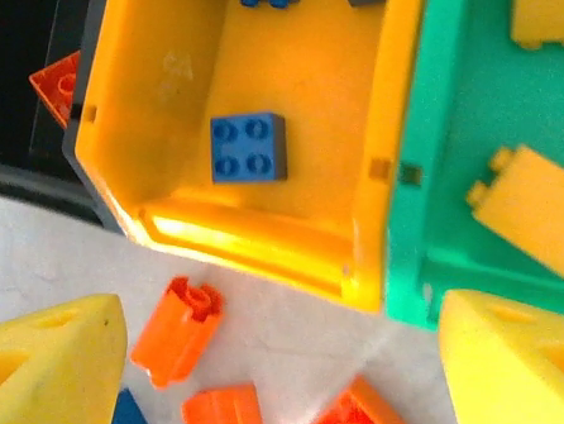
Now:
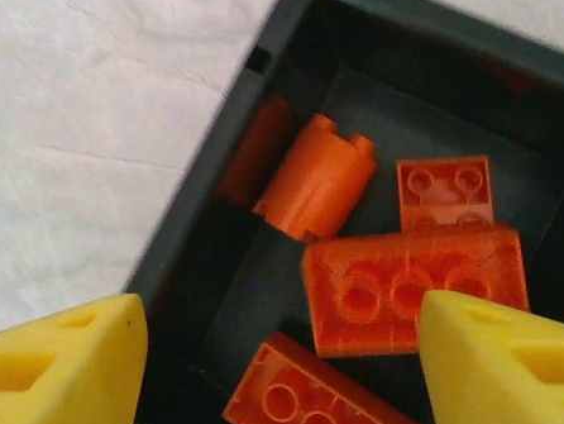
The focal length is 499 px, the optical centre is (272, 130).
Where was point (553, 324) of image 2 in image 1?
on the gripper
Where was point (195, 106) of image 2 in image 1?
out of view
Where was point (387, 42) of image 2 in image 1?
out of view
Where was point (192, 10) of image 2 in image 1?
out of view
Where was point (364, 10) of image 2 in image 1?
out of view
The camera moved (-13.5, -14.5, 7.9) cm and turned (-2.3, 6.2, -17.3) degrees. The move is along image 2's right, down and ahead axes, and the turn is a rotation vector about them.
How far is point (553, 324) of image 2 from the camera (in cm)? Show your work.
Match in image 1: it moves with the camera, so can't triangulate
Depth ≈ 7.4 cm
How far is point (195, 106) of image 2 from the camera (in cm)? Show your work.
Match in image 1: out of view, so can't triangulate
Depth ≈ 22.6 cm
